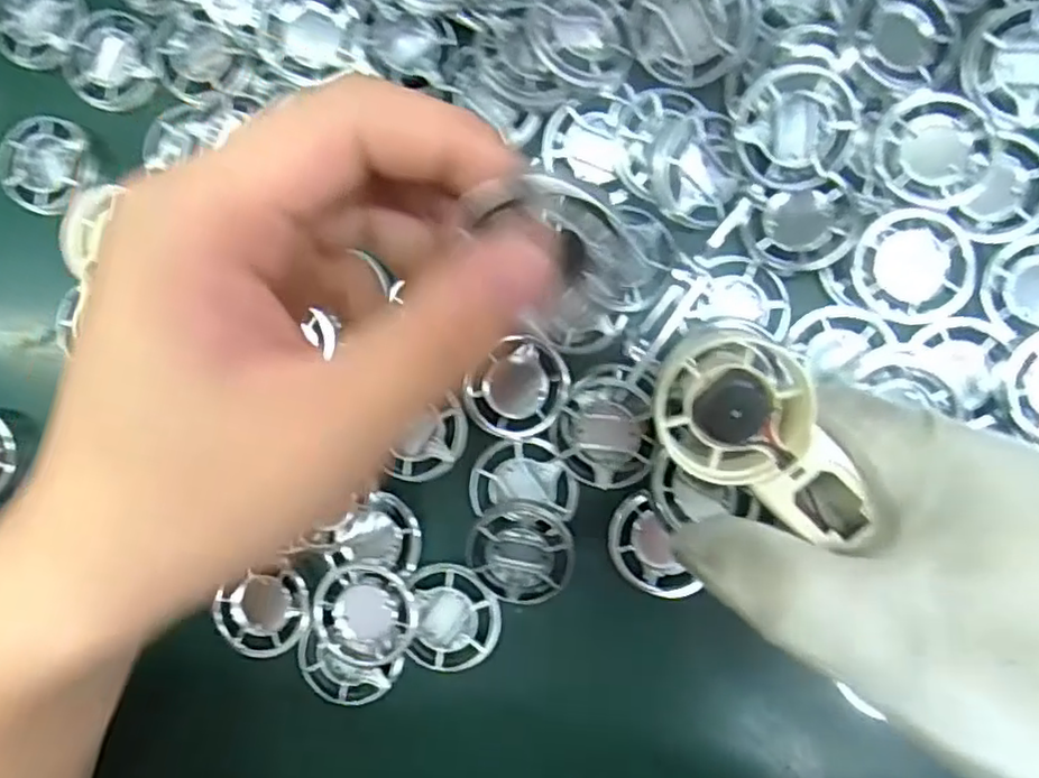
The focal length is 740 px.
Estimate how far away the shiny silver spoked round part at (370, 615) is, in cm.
27.5
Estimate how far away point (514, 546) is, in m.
0.265
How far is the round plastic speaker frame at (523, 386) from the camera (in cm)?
27.3
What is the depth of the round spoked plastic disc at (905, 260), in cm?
25.1
